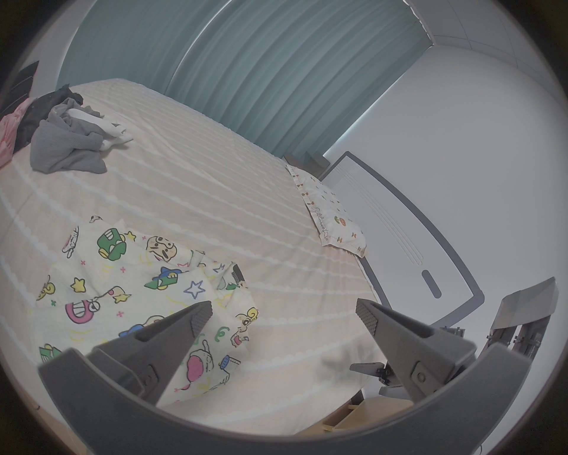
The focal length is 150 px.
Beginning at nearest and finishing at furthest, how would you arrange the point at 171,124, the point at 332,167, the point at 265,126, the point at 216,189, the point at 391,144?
the point at 216,189 < the point at 171,124 < the point at 391,144 < the point at 265,126 < the point at 332,167

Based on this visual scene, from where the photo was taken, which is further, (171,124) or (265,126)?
(265,126)

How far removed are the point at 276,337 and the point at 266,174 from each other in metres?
0.728

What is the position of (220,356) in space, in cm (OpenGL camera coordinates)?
(-7.6, -15.6, -14.3)

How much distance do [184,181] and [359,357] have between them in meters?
0.705

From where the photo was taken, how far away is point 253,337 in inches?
9.10

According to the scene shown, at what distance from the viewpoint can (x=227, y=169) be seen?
559 millimetres

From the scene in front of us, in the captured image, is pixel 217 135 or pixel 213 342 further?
pixel 217 135

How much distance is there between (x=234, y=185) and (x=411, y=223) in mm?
925

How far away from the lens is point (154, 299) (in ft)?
0.454

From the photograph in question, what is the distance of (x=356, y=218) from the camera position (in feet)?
3.344

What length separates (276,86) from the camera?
103.3cm

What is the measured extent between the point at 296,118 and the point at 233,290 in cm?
155.6

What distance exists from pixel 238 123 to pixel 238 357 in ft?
5.110

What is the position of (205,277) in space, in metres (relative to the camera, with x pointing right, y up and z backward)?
(-0.109, -0.069, -0.195)

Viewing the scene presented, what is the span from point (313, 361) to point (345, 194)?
1148 millimetres

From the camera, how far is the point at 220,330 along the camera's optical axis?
161mm

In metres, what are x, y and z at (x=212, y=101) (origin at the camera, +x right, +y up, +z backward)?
(-0.595, 1.069, -1.005)

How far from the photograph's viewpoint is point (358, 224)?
3.228 ft

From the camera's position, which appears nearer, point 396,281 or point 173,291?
point 173,291

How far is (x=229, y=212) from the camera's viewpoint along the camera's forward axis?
16.02 inches

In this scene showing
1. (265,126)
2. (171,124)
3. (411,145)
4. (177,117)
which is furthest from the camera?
(265,126)

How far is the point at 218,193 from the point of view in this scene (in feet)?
1.400
